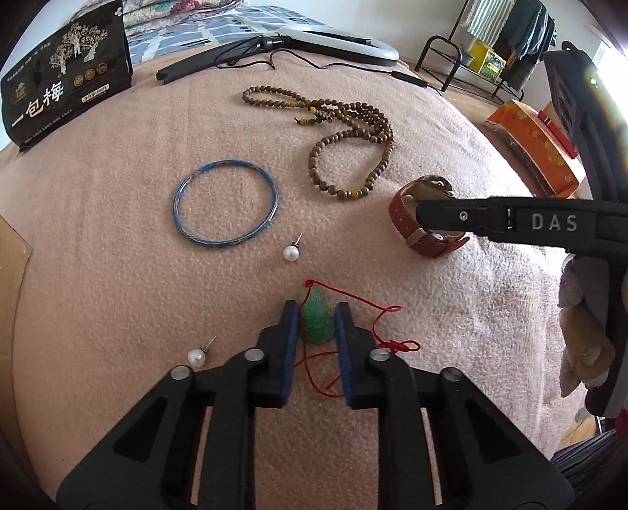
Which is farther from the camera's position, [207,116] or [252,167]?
[207,116]

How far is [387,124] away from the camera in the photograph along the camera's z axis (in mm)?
202

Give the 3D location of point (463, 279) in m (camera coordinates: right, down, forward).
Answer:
(0.107, 0.022, 0.150)

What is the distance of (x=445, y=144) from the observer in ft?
0.755

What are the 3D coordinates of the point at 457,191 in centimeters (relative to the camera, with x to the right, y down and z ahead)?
(13.3, -5.2, 19.3)

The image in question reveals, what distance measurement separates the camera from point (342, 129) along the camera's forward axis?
0.658 ft

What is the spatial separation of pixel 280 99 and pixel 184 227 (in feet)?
0.558

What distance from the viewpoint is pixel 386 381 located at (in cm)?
6.3

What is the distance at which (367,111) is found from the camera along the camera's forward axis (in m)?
0.207

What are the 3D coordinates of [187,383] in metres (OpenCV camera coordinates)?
(-0.039, 0.042, 0.058)

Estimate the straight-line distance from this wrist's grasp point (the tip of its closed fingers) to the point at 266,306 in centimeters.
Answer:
2.7

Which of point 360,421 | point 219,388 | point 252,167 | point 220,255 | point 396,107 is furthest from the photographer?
point 396,107

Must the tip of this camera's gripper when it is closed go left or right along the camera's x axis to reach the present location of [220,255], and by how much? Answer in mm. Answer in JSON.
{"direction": "left", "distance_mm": 52}

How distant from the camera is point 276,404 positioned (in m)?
0.062

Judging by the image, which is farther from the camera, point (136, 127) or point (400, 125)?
point (400, 125)

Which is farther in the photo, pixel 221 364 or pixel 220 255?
pixel 220 255

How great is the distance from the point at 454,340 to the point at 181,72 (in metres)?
0.400

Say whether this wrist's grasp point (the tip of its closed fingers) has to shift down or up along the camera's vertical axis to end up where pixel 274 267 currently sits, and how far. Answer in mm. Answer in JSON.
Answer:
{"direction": "up", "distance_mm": 24}

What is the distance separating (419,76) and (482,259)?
5.845 ft

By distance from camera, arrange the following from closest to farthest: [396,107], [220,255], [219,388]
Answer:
1. [219,388]
2. [220,255]
3. [396,107]

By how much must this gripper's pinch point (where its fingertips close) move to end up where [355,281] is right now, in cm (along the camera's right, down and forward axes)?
(2.3, -1.6, 0.4)

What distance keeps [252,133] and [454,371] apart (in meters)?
0.202

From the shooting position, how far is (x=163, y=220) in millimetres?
130

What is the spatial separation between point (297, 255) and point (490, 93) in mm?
3139

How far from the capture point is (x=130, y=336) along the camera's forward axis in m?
0.095

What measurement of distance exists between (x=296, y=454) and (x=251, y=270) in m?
0.100

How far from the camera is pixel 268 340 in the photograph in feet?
0.280
